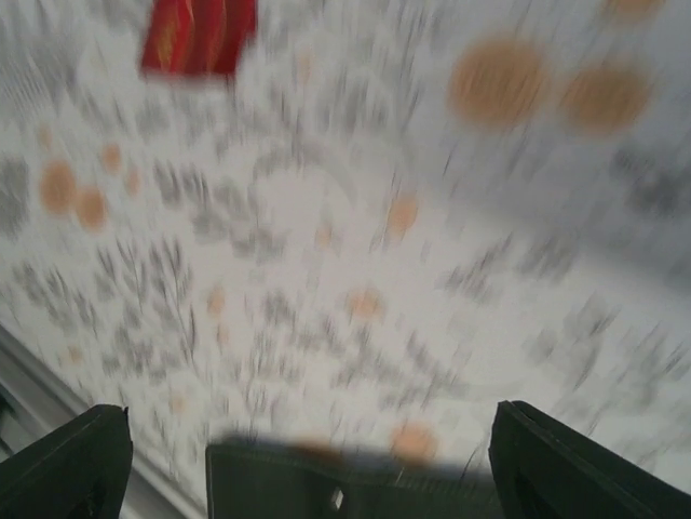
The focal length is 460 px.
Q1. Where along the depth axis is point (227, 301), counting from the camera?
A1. Roughly 25.5 cm.

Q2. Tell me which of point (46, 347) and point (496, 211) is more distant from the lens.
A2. Point (46, 347).

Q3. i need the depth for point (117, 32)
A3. Roughly 28.9 cm.

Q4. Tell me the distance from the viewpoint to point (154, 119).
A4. Roughly 27.6 cm.

